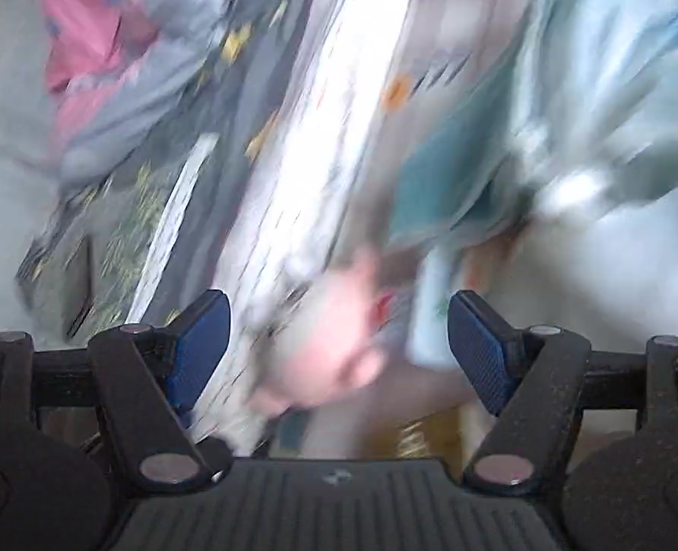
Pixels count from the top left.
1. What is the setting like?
A cluttered pile of mixed items
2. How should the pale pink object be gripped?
Gently, from both sides
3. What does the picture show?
A blurry view past a black gripper with blue pads, showing a pale pink object among a clutter of packets and shiny plastic-like material.
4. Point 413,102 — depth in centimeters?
Close to 45.5 cm.
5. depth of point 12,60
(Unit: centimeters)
I'd say 229.4 cm.
